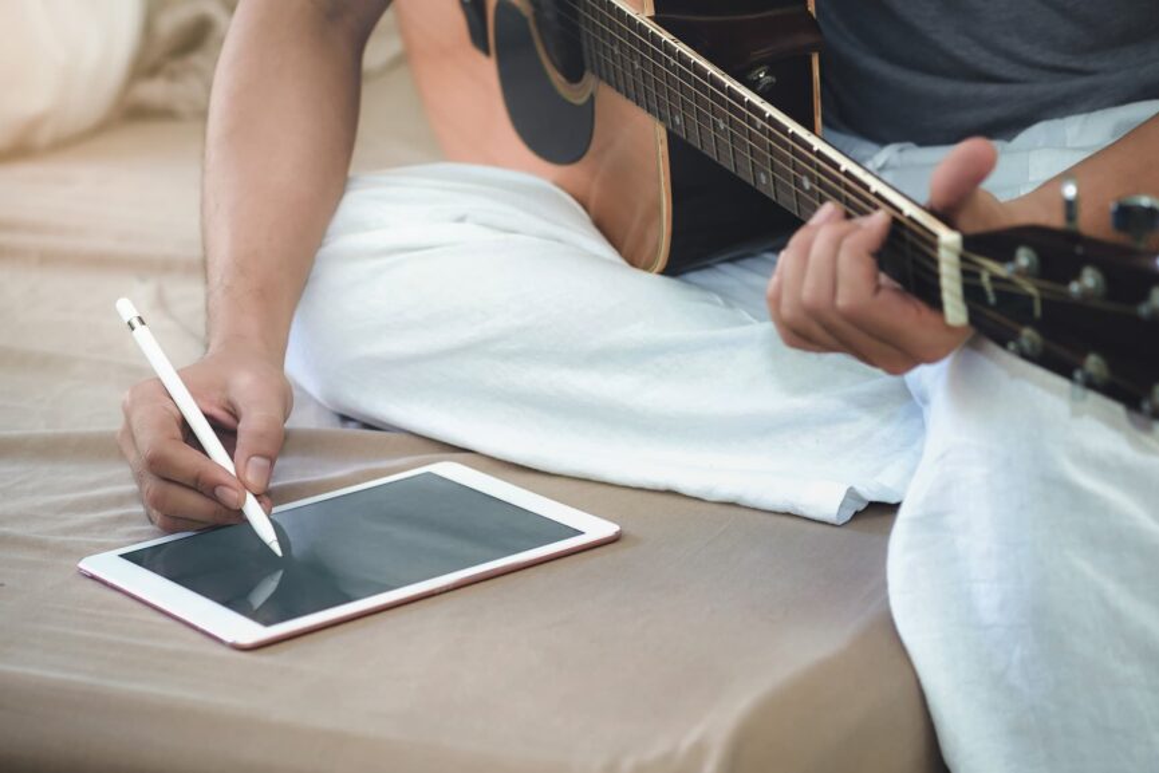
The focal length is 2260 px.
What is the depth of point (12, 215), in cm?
176.8
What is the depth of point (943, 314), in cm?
107.9
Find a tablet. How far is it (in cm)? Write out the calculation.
Pixel: (349, 555)
Opposite edges: (87, 575), (618, 527)
Apparent span = √((618 − 87)² + (575 − 527)²) = 533 px
Physical span ≈ 28.3 cm
Distance = focal length × physical span / apparent span = 2260 × 28.3 / 533 = 120.0 cm
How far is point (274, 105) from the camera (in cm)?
151.9
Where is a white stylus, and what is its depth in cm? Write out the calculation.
Pixel: (194, 415)
Opposite edges: (119, 300), (280, 555)
Apparent span = √((280 − 119)² + (555 − 300)²) = 302 px
Physical span ≈ 16.6 cm
Distance = focal length × physical span / apparent span = 2260 × 16.6 / 302 = 124.2 cm
